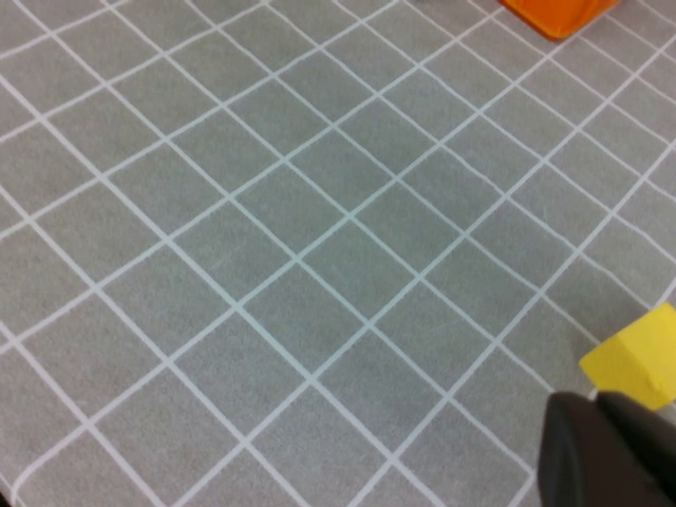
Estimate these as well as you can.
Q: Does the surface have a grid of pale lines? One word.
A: Yes
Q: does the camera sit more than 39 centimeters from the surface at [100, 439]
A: No
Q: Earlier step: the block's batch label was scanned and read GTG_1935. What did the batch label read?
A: The batch label read GTG_1935.
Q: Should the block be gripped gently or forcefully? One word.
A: Gently
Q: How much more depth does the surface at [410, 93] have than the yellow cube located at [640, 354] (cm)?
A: 11.1 centimeters
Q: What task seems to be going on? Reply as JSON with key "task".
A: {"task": "picking up or placing a block"}
